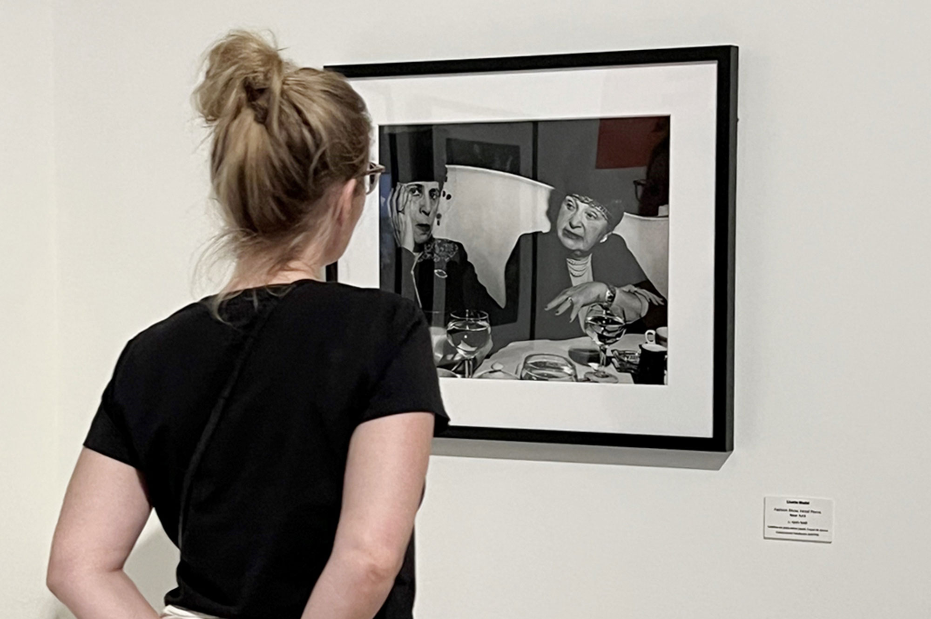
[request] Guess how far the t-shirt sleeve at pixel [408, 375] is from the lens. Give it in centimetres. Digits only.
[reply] 236.0
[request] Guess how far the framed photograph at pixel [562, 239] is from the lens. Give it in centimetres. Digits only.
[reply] 310.4
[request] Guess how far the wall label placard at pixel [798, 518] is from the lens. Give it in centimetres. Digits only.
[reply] 301.8
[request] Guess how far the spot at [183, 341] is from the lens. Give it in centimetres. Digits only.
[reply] 240.7
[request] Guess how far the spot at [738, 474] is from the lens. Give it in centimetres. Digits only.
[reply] 305.5
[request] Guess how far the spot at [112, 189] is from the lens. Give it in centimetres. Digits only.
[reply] 340.5
